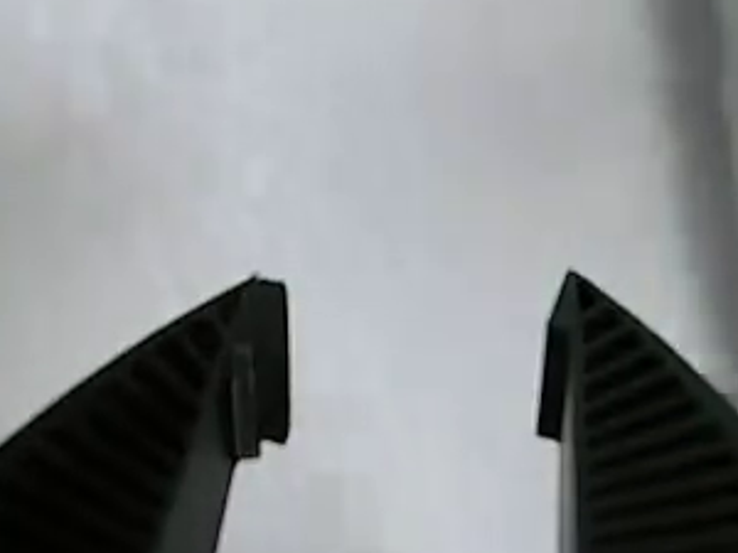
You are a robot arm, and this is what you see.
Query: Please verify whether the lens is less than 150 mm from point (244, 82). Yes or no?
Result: no
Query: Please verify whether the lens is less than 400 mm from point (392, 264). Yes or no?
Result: yes
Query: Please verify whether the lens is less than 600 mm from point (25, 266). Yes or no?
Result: yes
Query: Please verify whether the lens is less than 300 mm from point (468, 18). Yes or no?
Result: yes
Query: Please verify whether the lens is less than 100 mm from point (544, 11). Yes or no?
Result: no
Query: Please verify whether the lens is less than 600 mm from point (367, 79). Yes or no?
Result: yes
